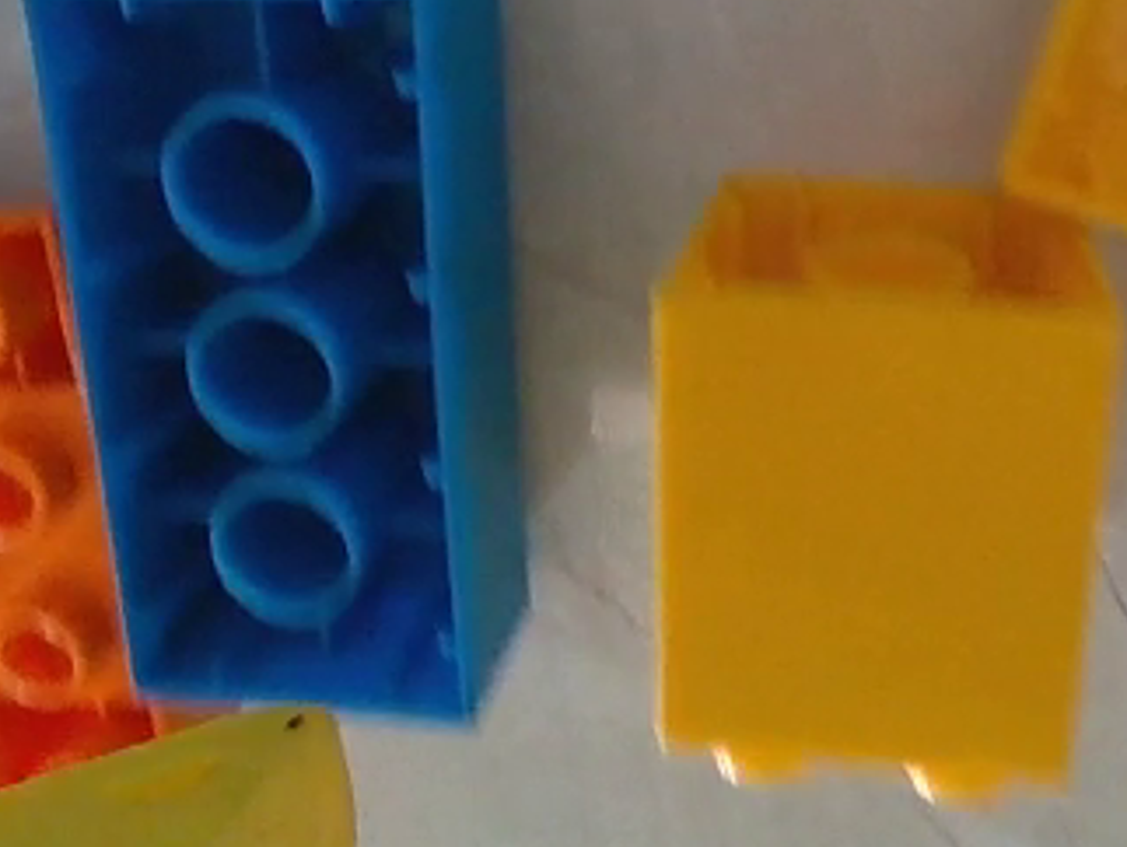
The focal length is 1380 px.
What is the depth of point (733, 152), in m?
0.123
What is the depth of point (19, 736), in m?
0.131
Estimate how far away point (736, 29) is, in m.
0.120
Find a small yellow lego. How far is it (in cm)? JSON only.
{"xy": [890, 358], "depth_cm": 9.5}
